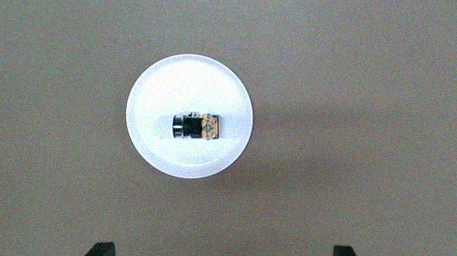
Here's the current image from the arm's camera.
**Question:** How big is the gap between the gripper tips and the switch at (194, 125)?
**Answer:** roughly 380 mm

